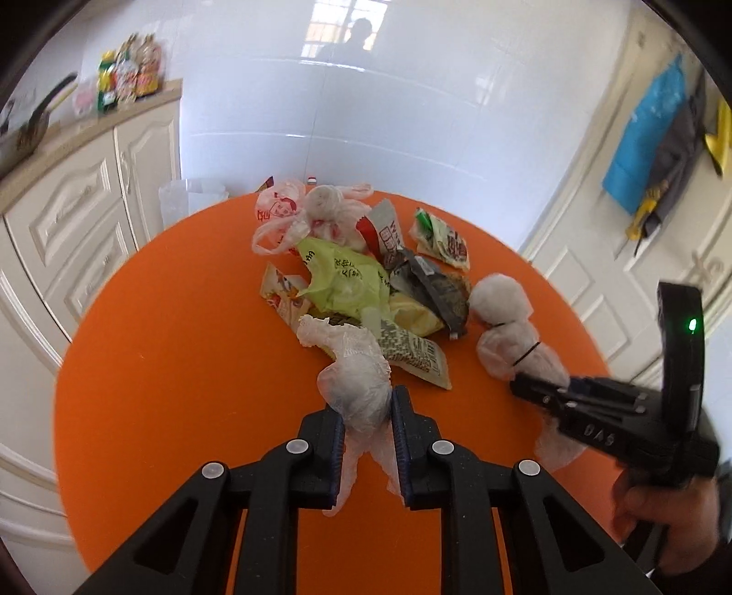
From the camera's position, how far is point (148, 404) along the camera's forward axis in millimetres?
140

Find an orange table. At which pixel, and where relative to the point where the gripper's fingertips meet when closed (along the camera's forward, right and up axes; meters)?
[182,366], offset (0.031, -0.122, -0.008)

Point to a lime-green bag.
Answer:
[343, 279]

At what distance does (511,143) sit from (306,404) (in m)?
1.082

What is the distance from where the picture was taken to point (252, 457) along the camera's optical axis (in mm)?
140

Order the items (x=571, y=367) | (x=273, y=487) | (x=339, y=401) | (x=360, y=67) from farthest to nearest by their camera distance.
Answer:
(x=360, y=67) > (x=571, y=367) > (x=339, y=401) > (x=273, y=487)

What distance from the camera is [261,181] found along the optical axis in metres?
0.920

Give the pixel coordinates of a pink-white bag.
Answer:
(284,214)

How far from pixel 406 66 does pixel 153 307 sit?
903mm

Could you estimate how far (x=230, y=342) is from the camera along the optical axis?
18.2cm

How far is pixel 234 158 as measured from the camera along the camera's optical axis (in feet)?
2.736

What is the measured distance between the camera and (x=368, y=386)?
0.329ft

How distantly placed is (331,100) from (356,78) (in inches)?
4.32

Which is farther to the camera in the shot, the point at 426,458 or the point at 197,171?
the point at 197,171

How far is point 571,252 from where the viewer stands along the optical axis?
43.09 inches

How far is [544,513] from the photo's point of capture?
0.044 m

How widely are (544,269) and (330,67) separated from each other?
1.367 metres

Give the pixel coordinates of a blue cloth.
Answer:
(641, 133)

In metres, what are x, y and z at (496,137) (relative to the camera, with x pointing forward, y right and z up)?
(0.794, 0.481, 0.593)

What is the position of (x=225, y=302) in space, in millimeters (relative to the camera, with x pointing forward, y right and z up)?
(201, -105, 1)

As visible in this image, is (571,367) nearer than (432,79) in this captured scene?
Yes
